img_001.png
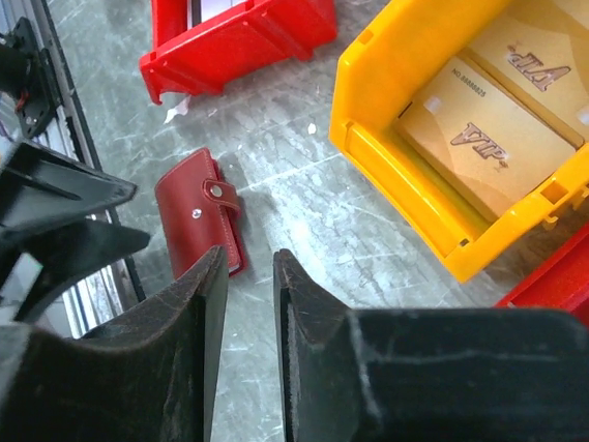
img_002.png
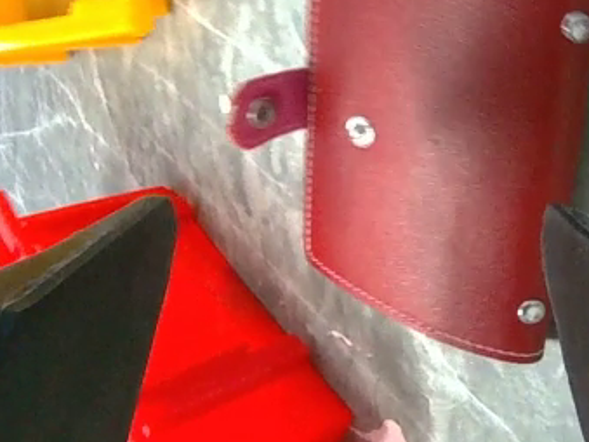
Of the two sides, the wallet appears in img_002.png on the right.
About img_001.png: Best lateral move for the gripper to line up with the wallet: left.
